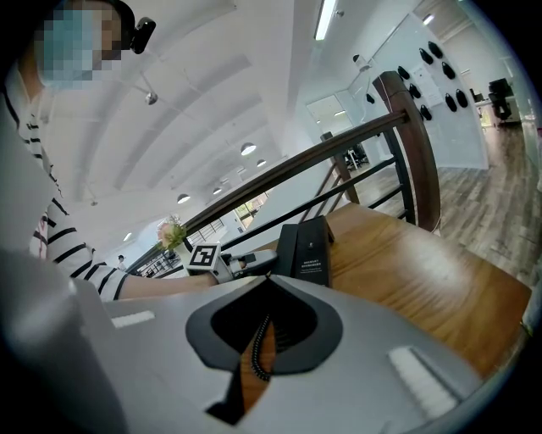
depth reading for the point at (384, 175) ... 2.56 meters.
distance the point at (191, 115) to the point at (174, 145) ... 1.28 meters.
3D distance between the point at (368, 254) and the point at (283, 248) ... 0.22 meters.
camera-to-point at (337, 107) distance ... 2.85 meters.
